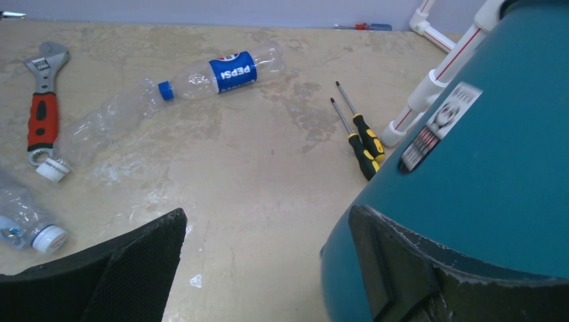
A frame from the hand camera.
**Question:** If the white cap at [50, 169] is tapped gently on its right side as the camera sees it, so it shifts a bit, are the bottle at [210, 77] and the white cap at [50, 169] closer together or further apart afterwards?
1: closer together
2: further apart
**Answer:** 2

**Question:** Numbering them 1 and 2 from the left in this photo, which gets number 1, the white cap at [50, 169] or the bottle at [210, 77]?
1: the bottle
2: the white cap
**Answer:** 2

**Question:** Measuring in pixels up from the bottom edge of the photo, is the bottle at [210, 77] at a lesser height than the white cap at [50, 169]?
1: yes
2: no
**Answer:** 2

